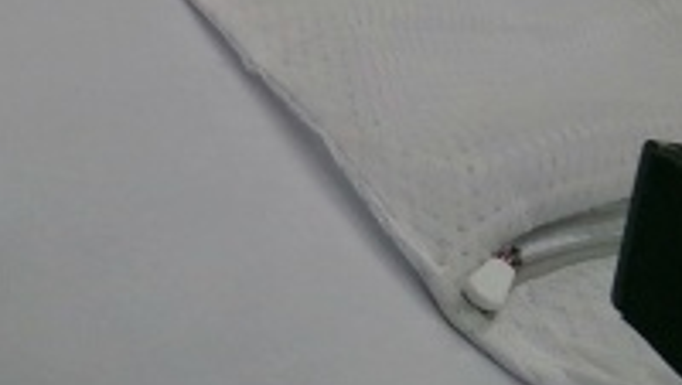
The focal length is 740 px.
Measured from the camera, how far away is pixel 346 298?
8.27 inches

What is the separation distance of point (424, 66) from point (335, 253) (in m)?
0.117

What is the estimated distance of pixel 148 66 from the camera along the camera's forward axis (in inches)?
9.84

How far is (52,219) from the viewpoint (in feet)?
0.628

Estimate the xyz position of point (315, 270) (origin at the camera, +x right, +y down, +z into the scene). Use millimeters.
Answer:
(-8, 22, 213)

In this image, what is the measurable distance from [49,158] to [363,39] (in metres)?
0.147

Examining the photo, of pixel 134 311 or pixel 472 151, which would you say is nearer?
pixel 134 311

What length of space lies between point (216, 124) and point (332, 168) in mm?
41

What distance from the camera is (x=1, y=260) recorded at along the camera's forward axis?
0.580ft

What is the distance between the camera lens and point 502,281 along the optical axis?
9.13 inches

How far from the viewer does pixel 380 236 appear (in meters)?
0.233

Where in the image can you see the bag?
(462, 39)

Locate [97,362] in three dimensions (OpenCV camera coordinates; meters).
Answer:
(-0.057, 0.040, 0.168)

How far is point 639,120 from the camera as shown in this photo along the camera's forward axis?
1.092 feet

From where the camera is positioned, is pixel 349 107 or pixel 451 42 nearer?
pixel 349 107

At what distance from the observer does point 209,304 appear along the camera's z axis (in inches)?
7.55

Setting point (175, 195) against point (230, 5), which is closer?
point (175, 195)

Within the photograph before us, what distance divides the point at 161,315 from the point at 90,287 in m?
0.020
